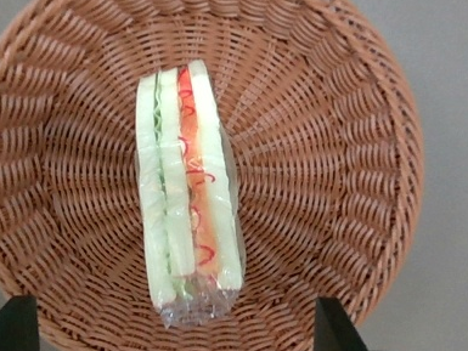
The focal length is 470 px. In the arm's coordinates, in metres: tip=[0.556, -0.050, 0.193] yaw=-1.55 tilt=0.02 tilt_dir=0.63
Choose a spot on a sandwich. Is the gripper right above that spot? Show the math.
Sandwich: pixel (186, 196)
Going straight down, the gripper lands at: (192, 234)
Offset right in the picture ≈ -0.004 m
Offset up in the picture ≈ 0.017 m
Picture right, in the arm's axes = (cos(yaw), sin(yaw)) = (cos(-1.55), sin(-1.55)) = (0.021, -1.000)
Picture up, in the arm's axes = (-sin(yaw), cos(yaw)) = (1.000, 0.021)
Move = offset right · picture right + offset up · picture up = -0.004 · (0.021, -1.000) + 0.017 · (1.000, 0.021) = (0.017, 0.004) m
New position = tip + move = (0.556, -0.050) + (0.017, 0.004) = (0.573, -0.046) m
Distance to move = √(0.017² + 0.004²) = 0.017 m
Lined up (within 0.02 m)? 0.017 < 0.02, so yes
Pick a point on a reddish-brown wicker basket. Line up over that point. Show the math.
Reddish-brown wicker basket: pixel (52, 49)
Going straight down, the gripper lands at: (192, 234)
Offset right in the picture ≈ -0.093 m
Offset up in the picture ≈ 0.099 m
Picture right, in the arm's axes = (cos(yaw), sin(yaw)) = (cos(-1.55), sin(-1.55)) = (0.021, -1.000)
Picture up, in the arm's axes = (-sin(yaw), cos(yaw)) = (1.000, 0.021)
Move = offset right · picture right + offset up · picture up = -0.093 · (0.021, -1.000) + 0.099 · (1.000, 0.021) = (0.097, 0.095) m
New position = tip + move = (0.556, -0.050) + (0.097, 0.095) = (0.653, 0.045) m
Distance to move = √(0.097² + 0.095²) = 0.136 m
Lined up before moving (within 0.02 m)? 0.136 ≥ 0.02, so no
